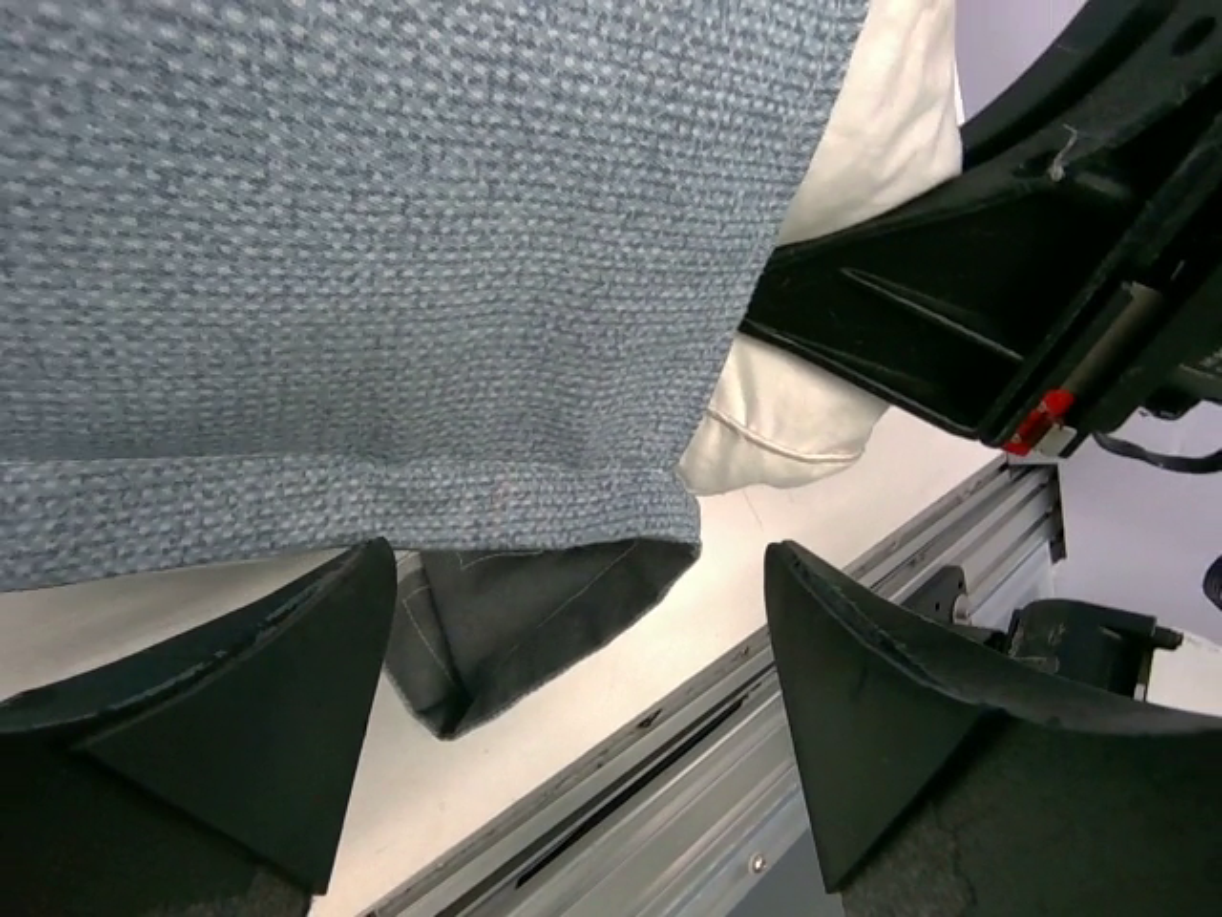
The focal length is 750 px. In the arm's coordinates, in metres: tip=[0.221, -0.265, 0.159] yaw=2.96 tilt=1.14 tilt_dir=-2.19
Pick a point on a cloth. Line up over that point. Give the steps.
Cloth: at (783, 425)
Spot straight below the gripper: (527, 551)
Gap right in the image ≈ 0.073 m
Gap up in the image ≈ 0.033 m
Image right, in the arm's axes = (cos(yaw), sin(yaw)) = (cos(2.96), sin(2.96)) = (-0.984, 0.181)
Image up, in the arm's axes = (-sin(yaw), cos(yaw)) = (-0.181, -0.984)
Move = gap right × image right + gap up × image up = 0.073 × (-0.984, 0.181) + 0.033 × (-0.181, -0.984) = (-0.078, -0.019) m
Target = tip + move = (0.221, -0.265) + (-0.078, -0.019) = (0.143, -0.284) m
Length of the move = √((-0.078)² + (-0.019)²) = 0.080 m
Lined up before moving (within 0.02 m)? 0.080 ≥ 0.02, so no
